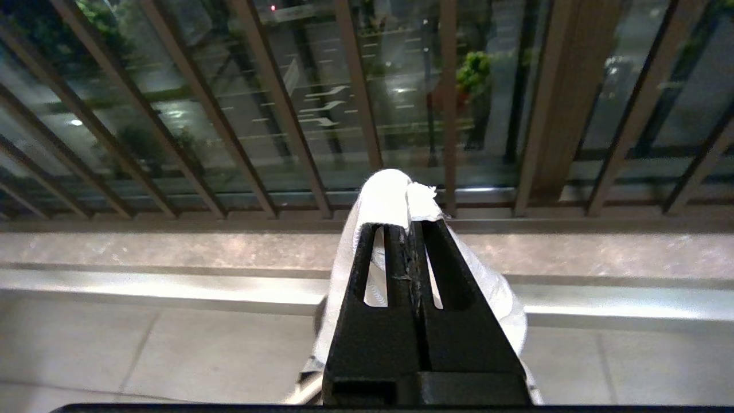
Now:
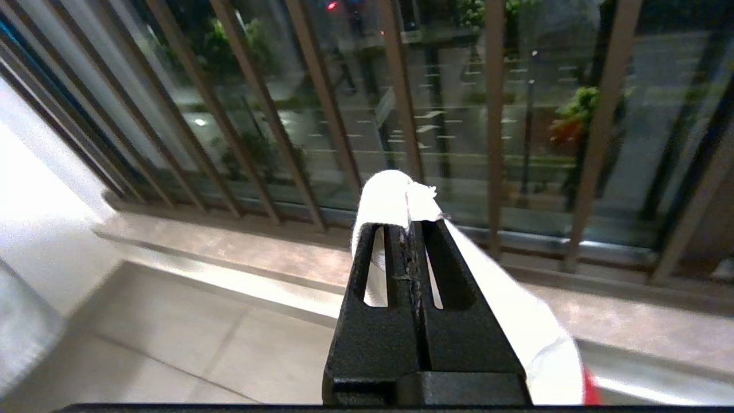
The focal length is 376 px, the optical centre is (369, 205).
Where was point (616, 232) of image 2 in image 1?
[483, 177]
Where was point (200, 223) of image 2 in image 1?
[85, 231]
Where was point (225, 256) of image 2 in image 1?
[120, 260]
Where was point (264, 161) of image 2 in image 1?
[148, 155]
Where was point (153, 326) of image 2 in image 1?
[49, 353]
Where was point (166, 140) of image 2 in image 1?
[20, 143]
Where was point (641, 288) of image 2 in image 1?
[508, 221]
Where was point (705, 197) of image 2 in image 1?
[538, 136]
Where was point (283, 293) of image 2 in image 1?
[194, 288]
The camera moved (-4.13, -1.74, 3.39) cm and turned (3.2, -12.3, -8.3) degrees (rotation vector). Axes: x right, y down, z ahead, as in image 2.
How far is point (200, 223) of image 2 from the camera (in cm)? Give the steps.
Match in image 1: (85, 231)
Lens distortion: small
Corrected for the turn = (85, 231) rotated by (-3.2, 12.3, 8.3) degrees = (193, 217)
Disparity in x = 193 - 200 = -7 px, too small to triangulate
Depth by eye ≈ 108.3 cm
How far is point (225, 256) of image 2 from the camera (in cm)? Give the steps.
Match in image 1: (120, 260)
Lens distortion: small
Corrected for the turn = (120, 260) rotated by (-3.2, 12.3, 8.3) degrees = (216, 247)
Disparity in x = 216 - 225 = -9 px, too small to triangulate
Depth by eye ≈ 99.0 cm
